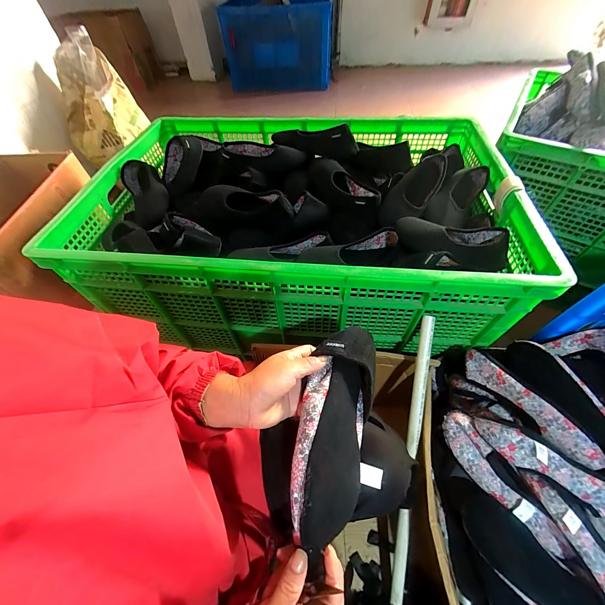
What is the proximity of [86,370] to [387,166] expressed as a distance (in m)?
0.819

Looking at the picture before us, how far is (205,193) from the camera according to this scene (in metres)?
0.698

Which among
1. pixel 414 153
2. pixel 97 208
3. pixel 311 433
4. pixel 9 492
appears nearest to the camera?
pixel 9 492

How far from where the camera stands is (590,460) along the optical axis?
460 mm

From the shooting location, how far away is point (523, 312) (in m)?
0.543

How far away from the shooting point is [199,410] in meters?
0.320

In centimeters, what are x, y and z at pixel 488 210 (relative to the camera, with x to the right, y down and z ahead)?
(46.7, -23.0, 68.4)

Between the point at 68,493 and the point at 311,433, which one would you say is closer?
the point at 68,493

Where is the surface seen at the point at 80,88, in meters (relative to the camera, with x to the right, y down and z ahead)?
(-0.940, -0.907, 1.155)

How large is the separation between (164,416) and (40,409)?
89 mm

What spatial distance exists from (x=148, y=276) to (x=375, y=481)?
555mm

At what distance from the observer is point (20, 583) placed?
150mm

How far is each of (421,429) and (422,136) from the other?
86.5 cm

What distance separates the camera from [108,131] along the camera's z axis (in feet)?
3.726

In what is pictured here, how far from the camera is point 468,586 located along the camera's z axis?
1.572 feet

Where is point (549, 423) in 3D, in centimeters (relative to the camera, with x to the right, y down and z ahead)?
(44.1, 21.6, 48.6)

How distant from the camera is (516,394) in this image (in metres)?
0.524

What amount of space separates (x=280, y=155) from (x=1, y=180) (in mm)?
1003

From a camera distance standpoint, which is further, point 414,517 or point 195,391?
point 414,517

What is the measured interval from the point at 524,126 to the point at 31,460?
124.5cm

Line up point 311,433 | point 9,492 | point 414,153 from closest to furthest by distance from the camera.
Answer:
1. point 9,492
2. point 311,433
3. point 414,153

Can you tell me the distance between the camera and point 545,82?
109.3cm

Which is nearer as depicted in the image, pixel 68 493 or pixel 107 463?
pixel 68 493
